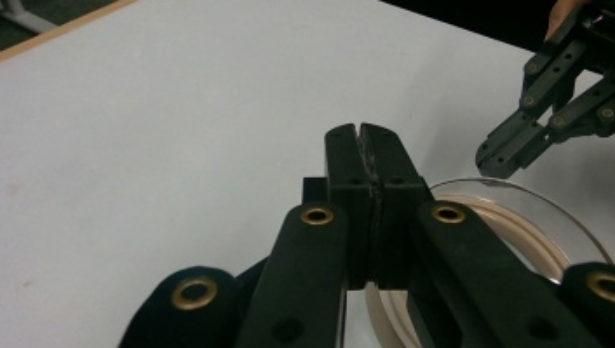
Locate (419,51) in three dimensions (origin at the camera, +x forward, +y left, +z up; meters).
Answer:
(0.410, -0.125, 0.137)

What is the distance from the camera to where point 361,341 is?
205 mm

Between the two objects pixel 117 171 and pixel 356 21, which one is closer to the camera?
pixel 117 171

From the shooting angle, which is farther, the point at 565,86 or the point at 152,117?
the point at 152,117

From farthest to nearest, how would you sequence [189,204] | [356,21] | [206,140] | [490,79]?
[356,21]
[490,79]
[206,140]
[189,204]

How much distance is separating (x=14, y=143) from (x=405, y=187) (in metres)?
0.293

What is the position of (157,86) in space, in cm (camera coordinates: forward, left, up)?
(32.6, 12.7, 7.5)

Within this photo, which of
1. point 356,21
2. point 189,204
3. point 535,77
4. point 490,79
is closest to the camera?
point 535,77

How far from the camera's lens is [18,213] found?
23.7 centimetres

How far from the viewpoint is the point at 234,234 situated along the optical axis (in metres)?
0.242

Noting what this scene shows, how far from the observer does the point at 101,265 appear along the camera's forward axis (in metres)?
0.221

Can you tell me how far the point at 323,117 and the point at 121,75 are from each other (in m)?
0.177

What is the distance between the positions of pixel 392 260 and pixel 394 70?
0.330 metres

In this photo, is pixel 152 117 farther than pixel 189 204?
Yes

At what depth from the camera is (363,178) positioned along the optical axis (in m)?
0.086

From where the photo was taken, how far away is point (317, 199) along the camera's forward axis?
9.3cm

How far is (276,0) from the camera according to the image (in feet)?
1.497

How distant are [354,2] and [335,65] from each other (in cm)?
15.1

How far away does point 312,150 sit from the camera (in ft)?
0.971

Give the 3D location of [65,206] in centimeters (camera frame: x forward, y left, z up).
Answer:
(24.3, 14.9, -2.0)

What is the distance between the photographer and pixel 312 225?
0.074 meters

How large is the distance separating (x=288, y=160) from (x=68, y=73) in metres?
0.204

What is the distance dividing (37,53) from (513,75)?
0.464m
